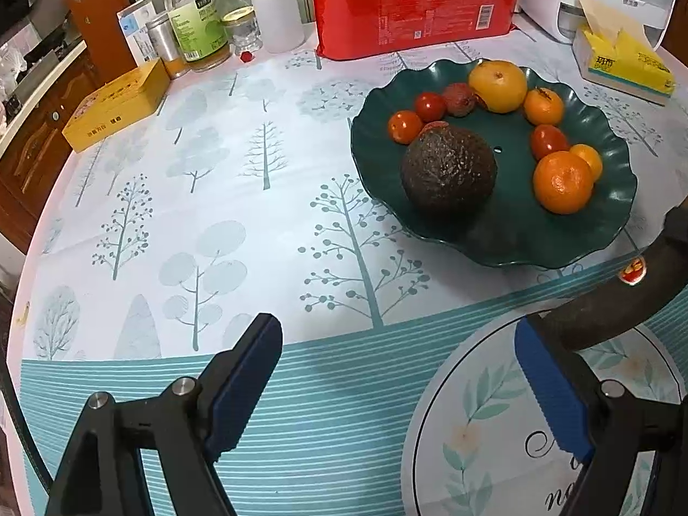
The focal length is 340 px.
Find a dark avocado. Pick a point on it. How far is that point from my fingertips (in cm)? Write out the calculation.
Where the fingertips would meet: pixel (393, 316), depth ≈ 13.1 cm
Dark avocado: pixel (449, 165), depth ≈ 19.1 cm
Ahead = object depth − fingertip depth = 19.1 − 13.1 = 6.0 cm
Right of the fingertips ≈ 3.2 cm
Down from the fingertips ≈ -7.2 cm
Distance = √(ahead² + right² + down²) = √(6.0² + 3.2² + (-7.2)²) = 9.9 cm
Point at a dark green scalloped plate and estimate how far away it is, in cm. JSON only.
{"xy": [512, 230], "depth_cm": 22.2}
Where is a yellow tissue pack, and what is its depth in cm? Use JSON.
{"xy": [613, 50], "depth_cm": 30.5}
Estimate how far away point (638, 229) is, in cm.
22.5
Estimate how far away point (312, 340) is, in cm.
19.2
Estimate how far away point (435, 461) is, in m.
0.15
